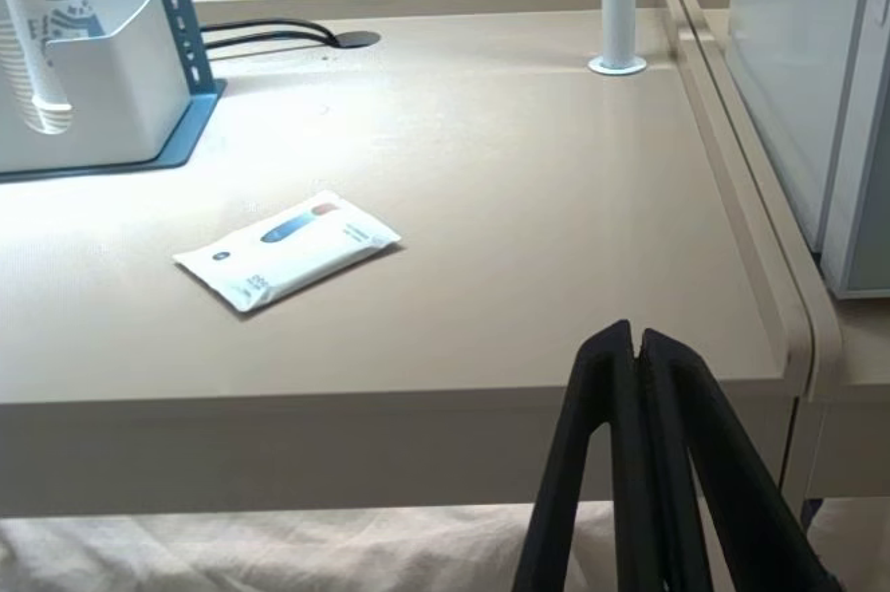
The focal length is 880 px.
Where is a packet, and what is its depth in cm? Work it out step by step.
Pixel: (266, 260)
Endpoints: (208, 285), (370, 215)
Size in pixels = √((370 − 208)² + (285 − 215)²) = 176 px
Real size ≈ 12.0 cm
Distance = focal length × real size ÷ size in pixels = 880 × 12.0 ÷ 176 = 60.0 cm
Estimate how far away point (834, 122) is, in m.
0.497
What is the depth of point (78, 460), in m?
0.514
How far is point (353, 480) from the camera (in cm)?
52.9
